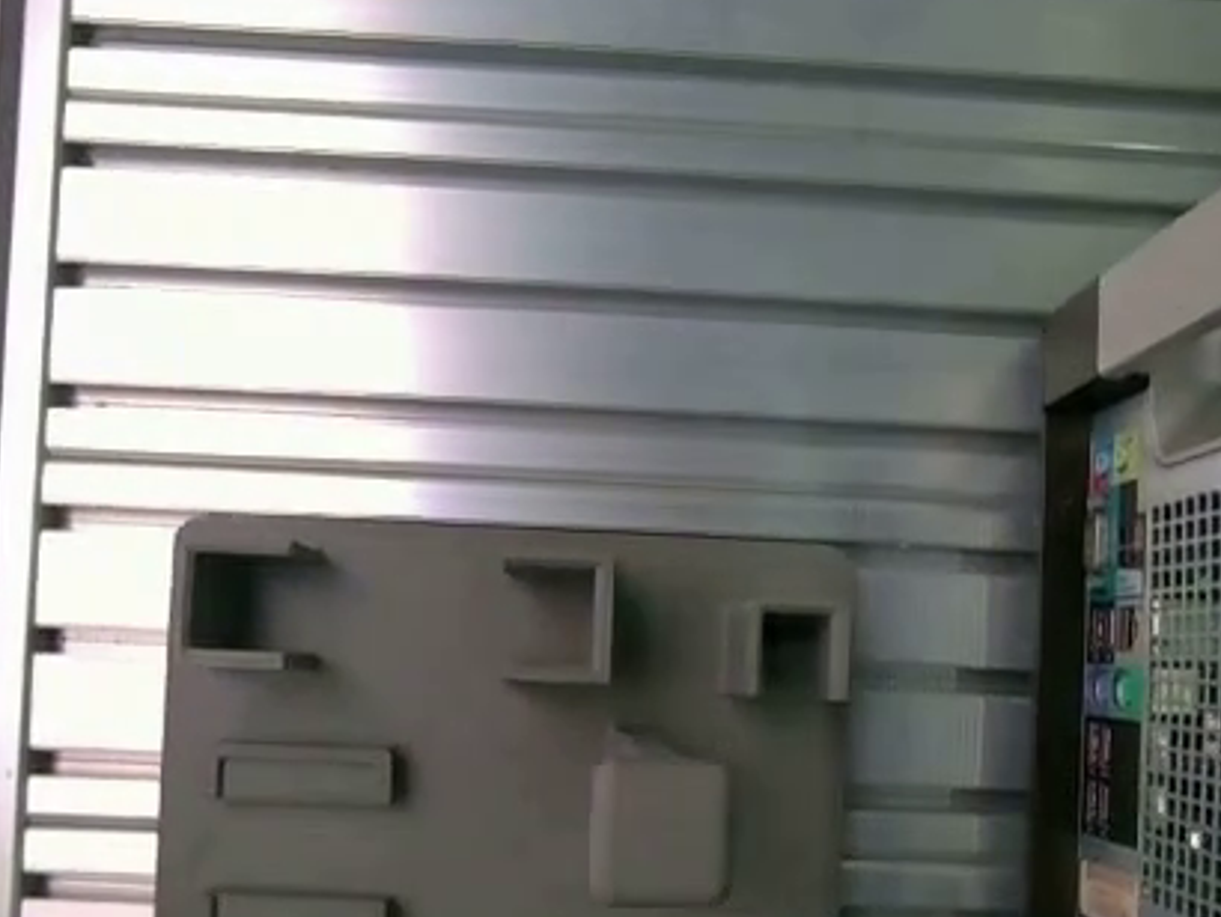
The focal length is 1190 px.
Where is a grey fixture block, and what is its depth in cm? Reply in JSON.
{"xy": [451, 742], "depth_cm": 37.8}
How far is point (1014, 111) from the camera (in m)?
0.392
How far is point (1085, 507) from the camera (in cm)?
37.2
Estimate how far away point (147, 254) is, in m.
0.385
